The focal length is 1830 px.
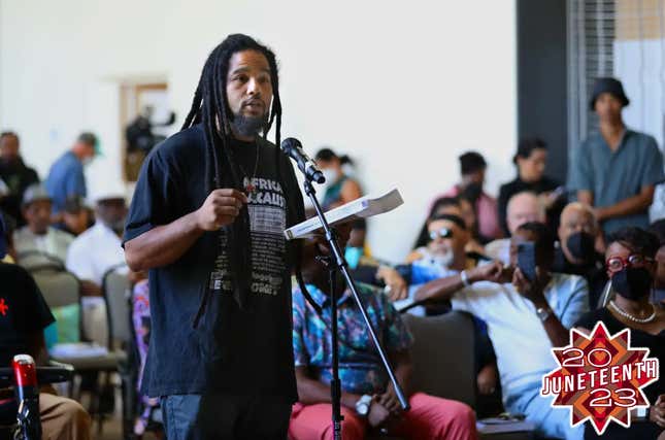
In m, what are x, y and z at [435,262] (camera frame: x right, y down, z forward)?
(0.50, 0.21, 8.93)

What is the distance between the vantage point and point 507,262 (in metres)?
9.10

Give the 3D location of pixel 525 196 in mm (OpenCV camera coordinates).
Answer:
(1072, -132, 10150)

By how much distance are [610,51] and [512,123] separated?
89 centimetres

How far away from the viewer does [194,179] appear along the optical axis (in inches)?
186

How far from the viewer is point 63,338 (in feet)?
35.1

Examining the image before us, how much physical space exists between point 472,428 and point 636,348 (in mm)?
790

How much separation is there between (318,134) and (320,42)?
725mm

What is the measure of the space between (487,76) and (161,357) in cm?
901

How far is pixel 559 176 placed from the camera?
43.0 ft

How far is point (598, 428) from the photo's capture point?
6.40m

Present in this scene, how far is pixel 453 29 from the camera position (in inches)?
532

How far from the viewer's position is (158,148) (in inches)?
184

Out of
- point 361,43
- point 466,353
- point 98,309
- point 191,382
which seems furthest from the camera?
point 361,43

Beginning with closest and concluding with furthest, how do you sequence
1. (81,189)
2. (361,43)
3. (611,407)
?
(611,407) < (361,43) < (81,189)

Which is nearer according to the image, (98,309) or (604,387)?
(604,387)

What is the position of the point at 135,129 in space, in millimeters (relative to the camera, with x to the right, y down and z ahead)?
(-1878, -865, 17415)

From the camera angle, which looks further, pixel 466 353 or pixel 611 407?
pixel 466 353

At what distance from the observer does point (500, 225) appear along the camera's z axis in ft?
39.7

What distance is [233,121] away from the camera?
15.9 feet

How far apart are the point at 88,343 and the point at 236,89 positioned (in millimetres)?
6310

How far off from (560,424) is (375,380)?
2.77ft

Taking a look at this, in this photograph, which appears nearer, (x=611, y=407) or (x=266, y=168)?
(x=266, y=168)
